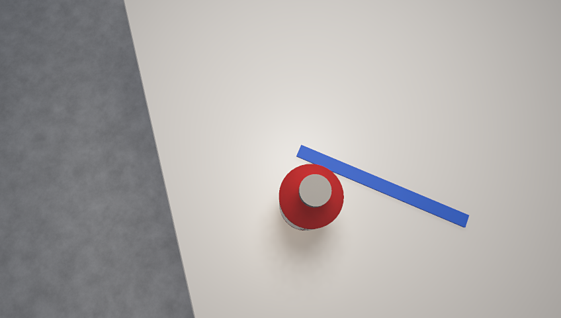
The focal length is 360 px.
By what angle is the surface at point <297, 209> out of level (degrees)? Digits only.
55
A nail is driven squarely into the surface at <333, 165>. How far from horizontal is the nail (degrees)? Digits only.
90
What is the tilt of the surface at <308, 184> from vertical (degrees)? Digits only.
90
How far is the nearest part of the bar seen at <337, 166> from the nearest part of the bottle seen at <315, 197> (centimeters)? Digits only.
2.2
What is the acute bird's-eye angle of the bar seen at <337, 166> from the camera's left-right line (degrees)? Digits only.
24
